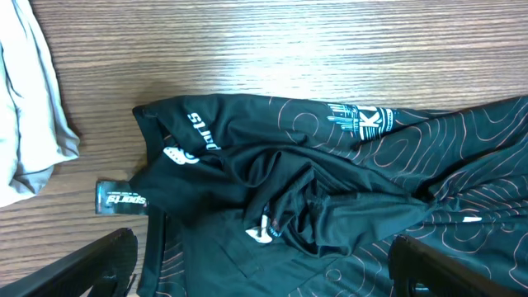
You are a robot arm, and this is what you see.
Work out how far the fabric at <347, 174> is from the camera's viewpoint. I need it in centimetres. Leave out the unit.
24.9

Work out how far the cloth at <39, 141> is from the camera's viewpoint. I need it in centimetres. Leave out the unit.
19.0

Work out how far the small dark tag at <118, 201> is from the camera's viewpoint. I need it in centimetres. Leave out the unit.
23.7

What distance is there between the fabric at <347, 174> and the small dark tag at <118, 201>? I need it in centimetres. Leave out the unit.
20.9

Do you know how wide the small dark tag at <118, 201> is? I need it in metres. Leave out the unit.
0.041

